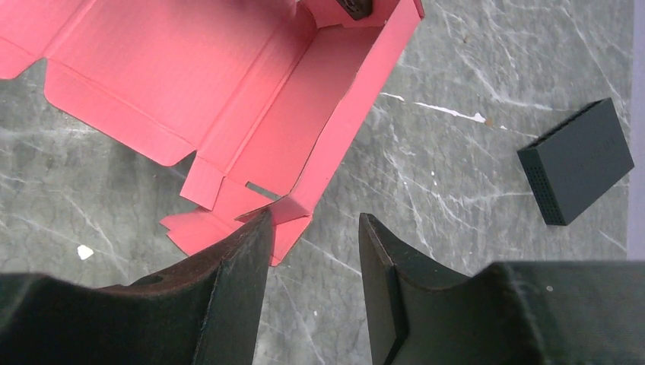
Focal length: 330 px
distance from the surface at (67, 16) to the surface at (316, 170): 138 millimeters.
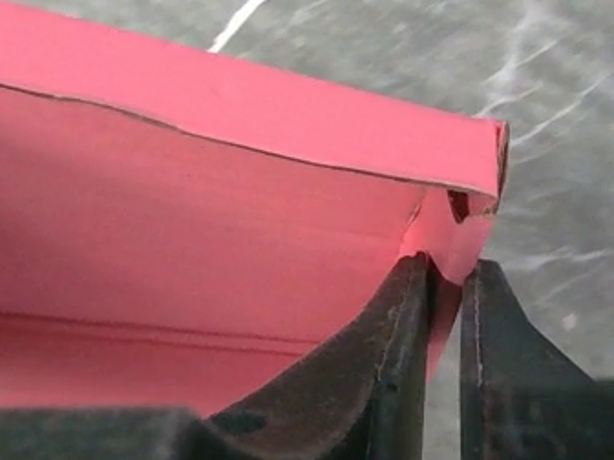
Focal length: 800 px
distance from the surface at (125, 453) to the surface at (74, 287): 145 millimeters.
